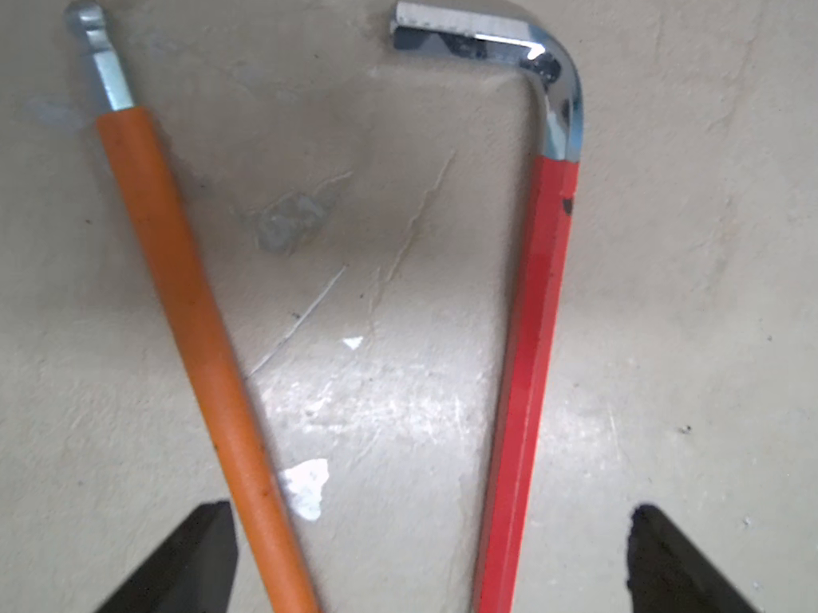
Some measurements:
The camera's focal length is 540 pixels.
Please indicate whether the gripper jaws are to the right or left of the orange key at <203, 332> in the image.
Right.
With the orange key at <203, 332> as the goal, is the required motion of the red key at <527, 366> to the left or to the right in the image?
Left.
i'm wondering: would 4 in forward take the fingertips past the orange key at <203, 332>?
Yes.
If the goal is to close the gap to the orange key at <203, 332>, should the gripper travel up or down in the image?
Up.
